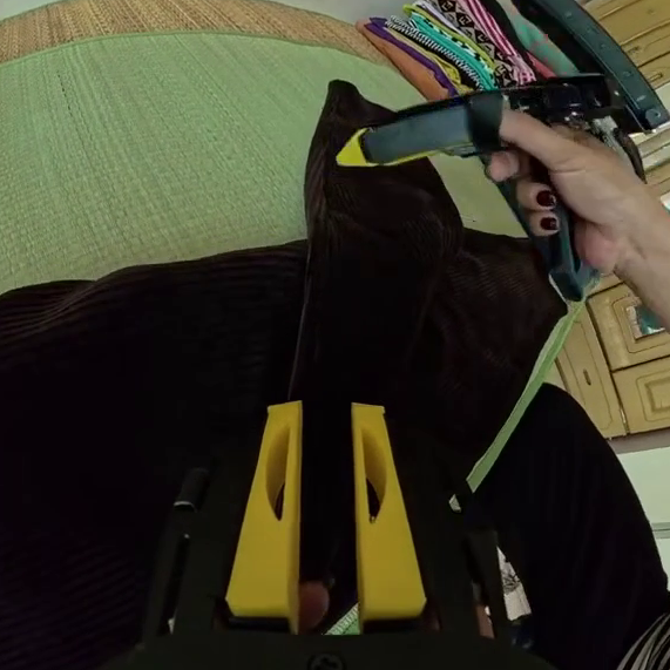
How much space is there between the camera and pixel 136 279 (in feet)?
0.683

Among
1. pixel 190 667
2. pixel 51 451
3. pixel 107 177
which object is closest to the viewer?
pixel 190 667

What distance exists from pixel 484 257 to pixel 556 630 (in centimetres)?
67.2

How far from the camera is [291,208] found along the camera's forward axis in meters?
0.410

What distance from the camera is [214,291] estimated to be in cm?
23.6

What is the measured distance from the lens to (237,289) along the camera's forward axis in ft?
0.802

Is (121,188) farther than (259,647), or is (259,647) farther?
(121,188)

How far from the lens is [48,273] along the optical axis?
0.236m

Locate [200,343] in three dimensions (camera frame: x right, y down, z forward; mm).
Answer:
(-97, 3, 229)

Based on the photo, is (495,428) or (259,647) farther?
(495,428)

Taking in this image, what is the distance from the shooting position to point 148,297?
212 mm

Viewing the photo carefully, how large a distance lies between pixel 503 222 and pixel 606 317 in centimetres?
153.4

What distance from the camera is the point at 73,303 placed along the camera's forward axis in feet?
0.627

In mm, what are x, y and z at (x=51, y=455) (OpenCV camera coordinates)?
(-199, 70, 168)

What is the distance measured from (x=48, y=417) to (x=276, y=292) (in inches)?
7.63

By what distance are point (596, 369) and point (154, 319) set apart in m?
2.404

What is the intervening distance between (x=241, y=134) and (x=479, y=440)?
512 millimetres

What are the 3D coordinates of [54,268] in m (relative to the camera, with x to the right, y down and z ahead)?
(-0.251, -0.079, 0.240)

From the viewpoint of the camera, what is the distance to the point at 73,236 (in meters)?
0.260

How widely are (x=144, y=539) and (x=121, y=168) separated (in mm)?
376

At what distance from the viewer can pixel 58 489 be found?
0.529 feet

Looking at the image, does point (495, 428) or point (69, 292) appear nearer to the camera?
point (69, 292)

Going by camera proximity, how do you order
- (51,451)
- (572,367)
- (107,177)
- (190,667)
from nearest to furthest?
(190,667), (51,451), (107,177), (572,367)
